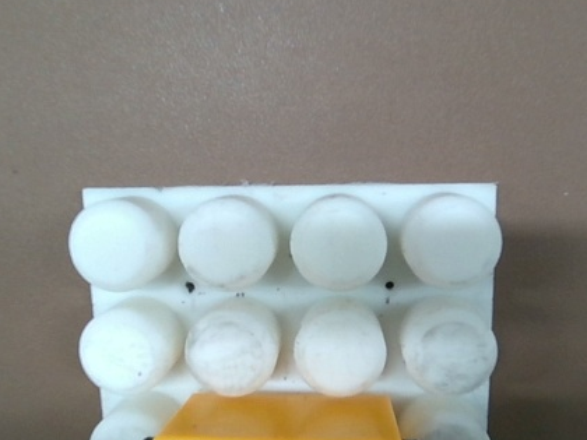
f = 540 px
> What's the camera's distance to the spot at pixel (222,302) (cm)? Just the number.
16.5
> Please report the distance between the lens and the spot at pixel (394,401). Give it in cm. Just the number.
16.3
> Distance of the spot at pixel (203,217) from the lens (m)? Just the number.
0.153
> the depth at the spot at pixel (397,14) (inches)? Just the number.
6.4
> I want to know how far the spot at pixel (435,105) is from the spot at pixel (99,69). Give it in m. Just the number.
0.102
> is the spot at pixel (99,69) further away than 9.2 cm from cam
Yes.
